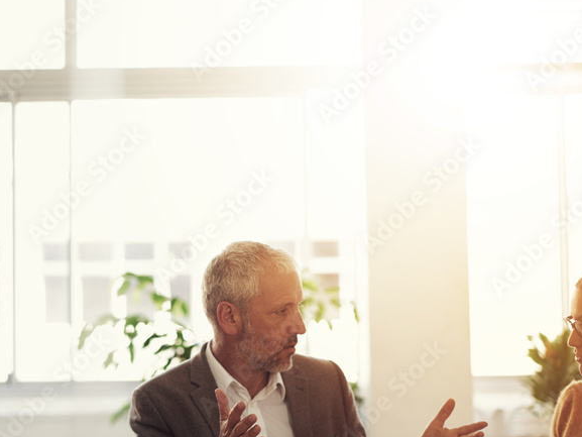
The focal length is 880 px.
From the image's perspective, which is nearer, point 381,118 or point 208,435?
point 208,435

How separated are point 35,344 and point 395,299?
5.50ft

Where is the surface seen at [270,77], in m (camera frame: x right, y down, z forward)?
(-0.09, -0.64, 4.04)

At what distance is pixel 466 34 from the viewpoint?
12.4 ft

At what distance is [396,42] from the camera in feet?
11.4

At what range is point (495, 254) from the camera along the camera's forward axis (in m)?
3.79

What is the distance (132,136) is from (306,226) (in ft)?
2.92

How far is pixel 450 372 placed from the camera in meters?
3.30

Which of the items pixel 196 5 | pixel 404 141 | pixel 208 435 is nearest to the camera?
pixel 208 435

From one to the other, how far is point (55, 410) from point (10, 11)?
184 centimetres

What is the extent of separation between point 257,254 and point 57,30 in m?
2.33

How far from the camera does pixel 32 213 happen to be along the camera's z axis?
4.01m

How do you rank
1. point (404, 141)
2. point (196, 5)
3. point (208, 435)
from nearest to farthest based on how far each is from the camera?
1. point (208, 435)
2. point (404, 141)
3. point (196, 5)

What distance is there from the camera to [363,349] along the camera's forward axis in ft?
11.6

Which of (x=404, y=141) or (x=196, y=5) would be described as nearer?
(x=404, y=141)

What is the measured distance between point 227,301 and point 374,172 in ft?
4.52

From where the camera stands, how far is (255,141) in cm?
405

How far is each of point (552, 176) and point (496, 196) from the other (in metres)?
0.26

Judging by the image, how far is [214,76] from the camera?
4072mm

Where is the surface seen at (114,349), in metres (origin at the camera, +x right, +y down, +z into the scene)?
(-0.78, 0.58, 3.89)

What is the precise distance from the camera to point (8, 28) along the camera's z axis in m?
4.12

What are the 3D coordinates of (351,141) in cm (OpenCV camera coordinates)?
(27, -34, 394)

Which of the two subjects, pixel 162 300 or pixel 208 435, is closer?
pixel 208 435
